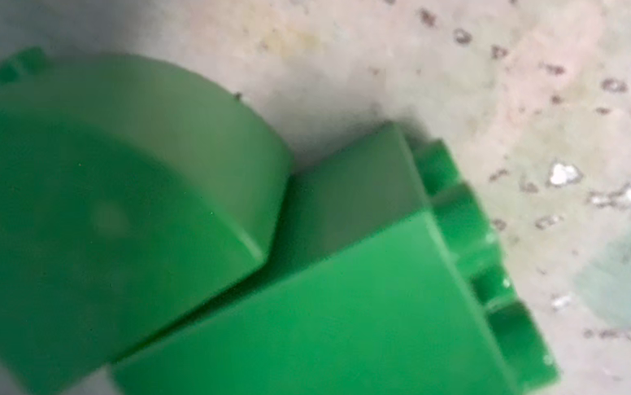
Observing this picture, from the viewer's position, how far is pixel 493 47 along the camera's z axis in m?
0.077

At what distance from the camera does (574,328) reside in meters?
0.093

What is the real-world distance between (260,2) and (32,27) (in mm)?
34

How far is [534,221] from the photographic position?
0.086 m

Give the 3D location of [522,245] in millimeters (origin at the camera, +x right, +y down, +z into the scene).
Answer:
(33, 7, 88)

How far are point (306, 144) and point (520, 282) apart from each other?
4.1cm

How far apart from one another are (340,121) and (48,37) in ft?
0.146

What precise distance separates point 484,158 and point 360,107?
0.067ft

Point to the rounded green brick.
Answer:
[72,238]

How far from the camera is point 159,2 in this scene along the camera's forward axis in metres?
0.077

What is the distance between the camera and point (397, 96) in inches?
3.15

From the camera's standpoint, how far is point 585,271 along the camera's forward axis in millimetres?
89

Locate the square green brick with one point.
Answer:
[327,375]

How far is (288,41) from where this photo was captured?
7.8 cm

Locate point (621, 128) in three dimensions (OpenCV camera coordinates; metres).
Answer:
(0.046, -0.010, 0.080)

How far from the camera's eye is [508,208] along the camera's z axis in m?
0.086
